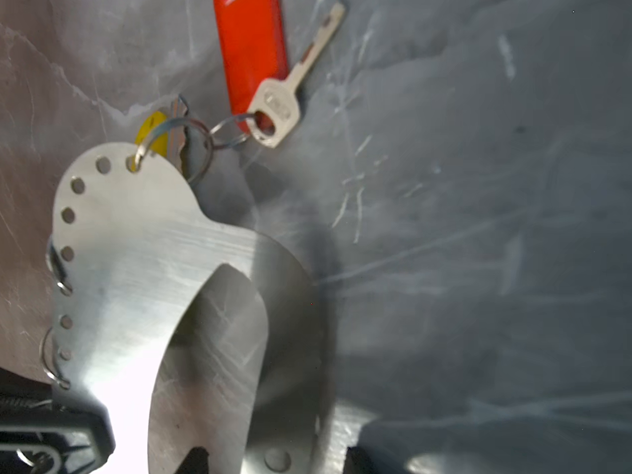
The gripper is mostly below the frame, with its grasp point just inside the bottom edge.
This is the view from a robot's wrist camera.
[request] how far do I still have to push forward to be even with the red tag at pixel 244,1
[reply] 0.054 m.
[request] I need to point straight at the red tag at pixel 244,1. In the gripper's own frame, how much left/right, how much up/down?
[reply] 0.007 m left, 0.108 m up.
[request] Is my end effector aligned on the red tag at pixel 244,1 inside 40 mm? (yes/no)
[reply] No.
